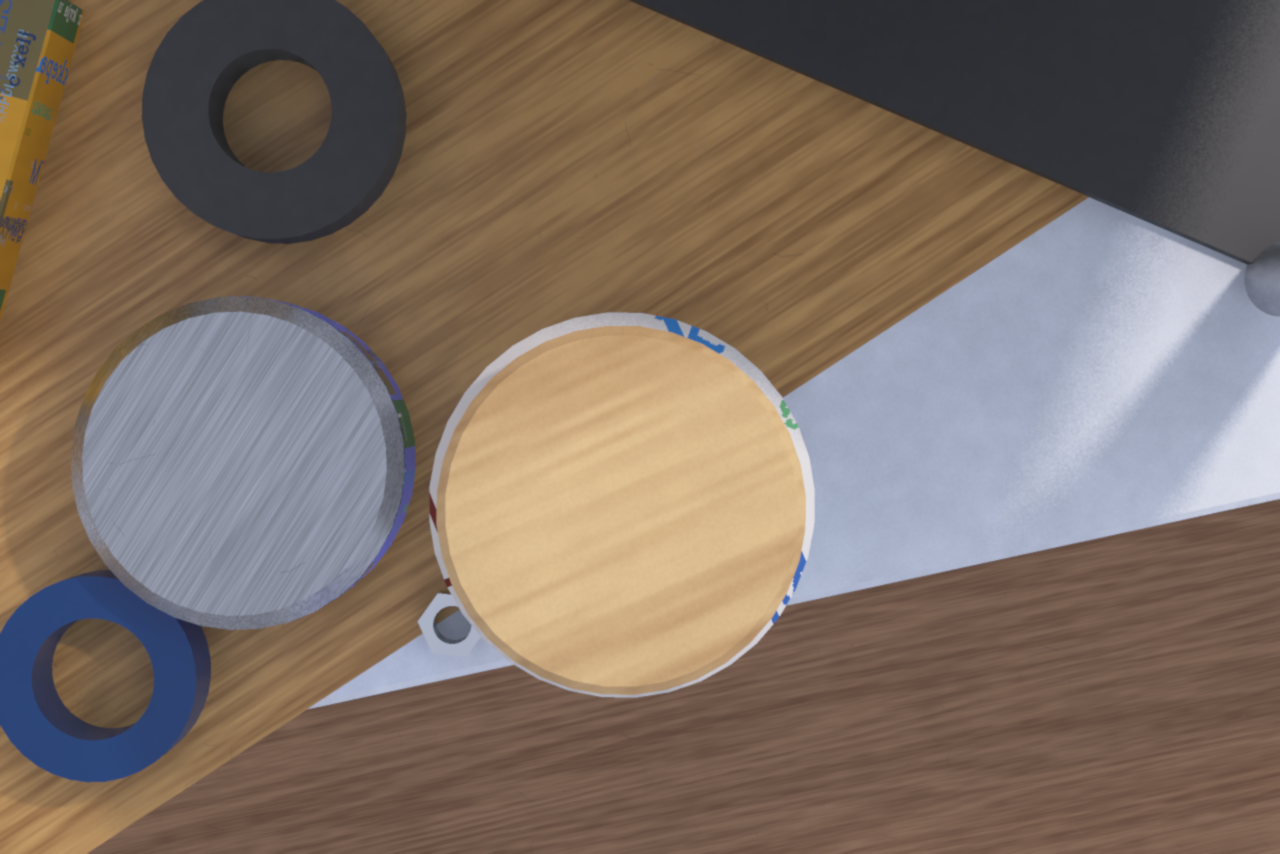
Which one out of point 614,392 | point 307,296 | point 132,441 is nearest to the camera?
point 614,392

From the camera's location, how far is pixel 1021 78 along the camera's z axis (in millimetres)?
548

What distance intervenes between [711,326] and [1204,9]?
15.5 centimetres

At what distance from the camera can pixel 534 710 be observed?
1.199 meters

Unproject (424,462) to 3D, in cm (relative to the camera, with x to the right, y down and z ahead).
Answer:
(-5.8, 1.0, 55.6)

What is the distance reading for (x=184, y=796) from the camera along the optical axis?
1.200 metres

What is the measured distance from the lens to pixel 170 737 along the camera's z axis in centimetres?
53.9

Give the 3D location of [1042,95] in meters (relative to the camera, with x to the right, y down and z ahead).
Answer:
(0.107, -0.088, 0.548)

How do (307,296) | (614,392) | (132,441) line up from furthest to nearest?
(307,296)
(132,441)
(614,392)

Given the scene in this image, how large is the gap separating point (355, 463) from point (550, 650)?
0.116 metres

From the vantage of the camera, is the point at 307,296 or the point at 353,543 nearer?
the point at 353,543

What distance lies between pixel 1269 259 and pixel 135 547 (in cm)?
30.1

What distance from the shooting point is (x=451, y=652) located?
0.549m

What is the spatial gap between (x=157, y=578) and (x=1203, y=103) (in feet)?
0.984

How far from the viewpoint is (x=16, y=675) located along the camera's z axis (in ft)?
1.765

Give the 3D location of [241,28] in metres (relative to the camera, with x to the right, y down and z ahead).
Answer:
(-0.103, -0.103, 0.534)

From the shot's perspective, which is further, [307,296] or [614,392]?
[307,296]

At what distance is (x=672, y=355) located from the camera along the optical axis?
16.66 inches

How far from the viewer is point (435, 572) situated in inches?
21.92

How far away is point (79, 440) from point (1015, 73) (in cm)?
26.2

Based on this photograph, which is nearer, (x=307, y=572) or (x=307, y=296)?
(x=307, y=572)

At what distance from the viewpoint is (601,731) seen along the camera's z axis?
1.199 metres

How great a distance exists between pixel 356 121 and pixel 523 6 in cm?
5.7
